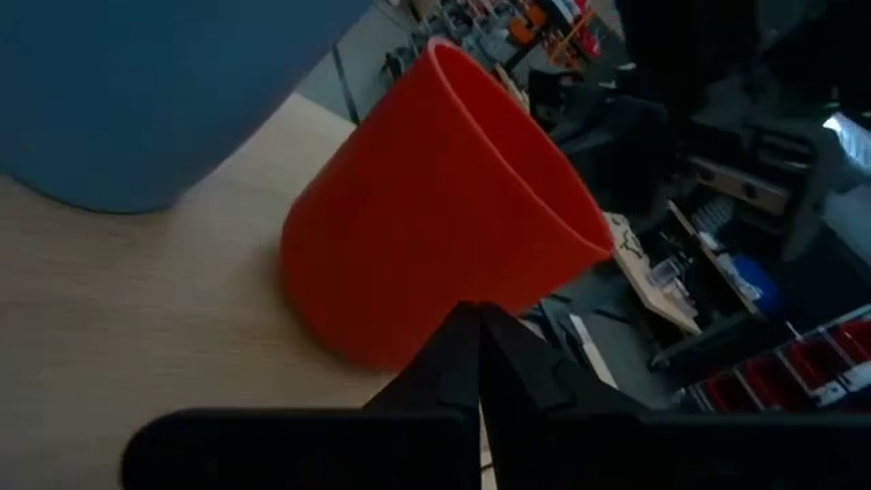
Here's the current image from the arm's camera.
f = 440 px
[request] Is the light blue cup at (146, 80) less than 3in away from the gripper tips or not?
[reply] no
[request] Give me the in-plane correction for aiming the gripper at the red cup at (445, 215). In inches, please. Reply in plain English.
[reply] Centering the claw on the red cup at (445, 215) means moving it 0.3in to the left and 0.9in up.
[request] What distance separates the red cup at (445, 215) from the camera in inches? Reply in plain English.
[reply] The scene depth at the red cup at (445, 215) is 4.9in.
